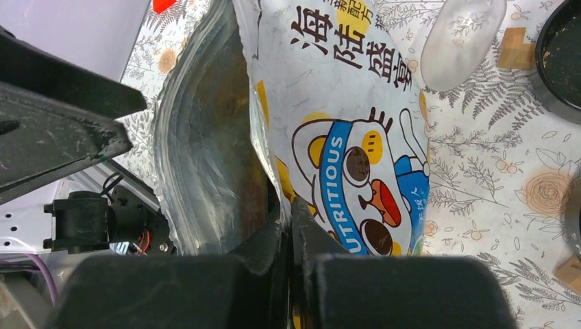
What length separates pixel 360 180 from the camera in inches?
7.37

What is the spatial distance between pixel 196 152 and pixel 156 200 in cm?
43.1

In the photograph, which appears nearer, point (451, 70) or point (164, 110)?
point (164, 110)

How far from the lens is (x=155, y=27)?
59.7 cm

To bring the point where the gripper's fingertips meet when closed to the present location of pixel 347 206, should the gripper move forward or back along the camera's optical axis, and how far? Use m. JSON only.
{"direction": "forward", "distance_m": 0.026}

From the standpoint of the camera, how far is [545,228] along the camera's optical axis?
28.1 cm

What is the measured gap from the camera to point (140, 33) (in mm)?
620

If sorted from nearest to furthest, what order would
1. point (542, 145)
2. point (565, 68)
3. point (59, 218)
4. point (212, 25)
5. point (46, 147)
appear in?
point (46, 147) < point (212, 25) < point (565, 68) < point (542, 145) < point (59, 218)

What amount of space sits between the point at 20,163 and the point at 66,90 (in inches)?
3.96

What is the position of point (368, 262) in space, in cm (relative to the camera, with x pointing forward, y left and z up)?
(3.4, -0.8, -1.1)

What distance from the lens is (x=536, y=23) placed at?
304 millimetres

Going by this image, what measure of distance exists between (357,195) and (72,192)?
0.450 meters

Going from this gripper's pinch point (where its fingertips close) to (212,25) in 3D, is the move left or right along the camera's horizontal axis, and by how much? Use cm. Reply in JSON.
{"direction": "left", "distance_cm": 3.6}

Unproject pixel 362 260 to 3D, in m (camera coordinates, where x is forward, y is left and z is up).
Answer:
(0.033, -0.008, -0.010)

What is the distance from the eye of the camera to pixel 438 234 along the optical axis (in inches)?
12.67

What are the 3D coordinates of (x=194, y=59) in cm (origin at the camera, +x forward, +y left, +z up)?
(13.7, 4.6, 5.0)

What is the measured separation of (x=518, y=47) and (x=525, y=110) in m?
0.066

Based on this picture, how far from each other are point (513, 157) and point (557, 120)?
5.0 centimetres

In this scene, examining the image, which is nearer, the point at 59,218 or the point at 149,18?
the point at 59,218

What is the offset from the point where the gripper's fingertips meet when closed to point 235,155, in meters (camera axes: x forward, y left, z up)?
(0.012, 0.031, 0.025)

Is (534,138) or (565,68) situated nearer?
(565,68)

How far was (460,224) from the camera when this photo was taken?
31.4 cm

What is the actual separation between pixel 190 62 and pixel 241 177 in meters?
0.062

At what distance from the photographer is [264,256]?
7.8 cm

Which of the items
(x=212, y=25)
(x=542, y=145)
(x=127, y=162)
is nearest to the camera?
(x=212, y=25)

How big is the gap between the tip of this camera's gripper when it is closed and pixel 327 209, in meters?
0.024

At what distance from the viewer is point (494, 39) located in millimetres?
320
